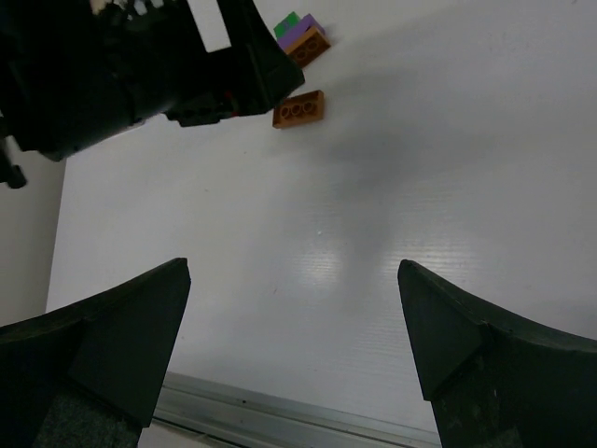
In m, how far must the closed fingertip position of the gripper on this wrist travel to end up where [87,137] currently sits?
0.150

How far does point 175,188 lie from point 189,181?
0.031 meters

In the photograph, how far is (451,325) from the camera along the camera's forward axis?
0.313ft

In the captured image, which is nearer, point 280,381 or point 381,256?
point 381,256

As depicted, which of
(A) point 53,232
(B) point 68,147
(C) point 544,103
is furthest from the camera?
(A) point 53,232

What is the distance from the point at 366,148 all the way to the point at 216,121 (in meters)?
0.154

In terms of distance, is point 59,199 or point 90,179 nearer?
point 90,179

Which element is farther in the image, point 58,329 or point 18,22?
point 18,22

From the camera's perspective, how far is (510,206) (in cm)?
28.9

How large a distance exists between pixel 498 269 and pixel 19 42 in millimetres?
333

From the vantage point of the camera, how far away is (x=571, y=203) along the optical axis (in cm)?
26.8

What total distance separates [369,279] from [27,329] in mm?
296

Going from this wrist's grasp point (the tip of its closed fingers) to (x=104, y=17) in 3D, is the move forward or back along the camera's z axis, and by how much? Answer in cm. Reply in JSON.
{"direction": "forward", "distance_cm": 5.5}

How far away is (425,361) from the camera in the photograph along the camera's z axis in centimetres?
11.6

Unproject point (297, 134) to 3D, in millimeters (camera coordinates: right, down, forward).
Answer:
(-11, -99, 421)

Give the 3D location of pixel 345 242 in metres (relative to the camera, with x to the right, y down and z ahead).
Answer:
(0.039, 0.021, 0.366)

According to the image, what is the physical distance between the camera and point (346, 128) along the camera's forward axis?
0.386 m

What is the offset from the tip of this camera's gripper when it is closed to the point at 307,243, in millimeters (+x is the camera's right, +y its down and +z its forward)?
(7, 4, 241)

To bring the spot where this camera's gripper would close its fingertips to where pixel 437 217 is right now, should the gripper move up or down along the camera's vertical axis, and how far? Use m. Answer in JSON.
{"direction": "up", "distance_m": 0.023}

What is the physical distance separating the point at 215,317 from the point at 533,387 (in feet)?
1.390

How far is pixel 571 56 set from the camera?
0.283 metres

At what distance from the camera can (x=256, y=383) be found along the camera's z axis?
39.9cm

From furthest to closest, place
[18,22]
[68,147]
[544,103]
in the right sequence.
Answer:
[544,103] → [68,147] → [18,22]

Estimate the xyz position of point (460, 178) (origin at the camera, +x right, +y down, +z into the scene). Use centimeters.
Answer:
(13.2, -3.7, 31.4)

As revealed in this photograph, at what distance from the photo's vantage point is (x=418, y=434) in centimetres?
30.4

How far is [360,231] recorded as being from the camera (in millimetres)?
358

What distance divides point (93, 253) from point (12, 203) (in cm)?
23.6
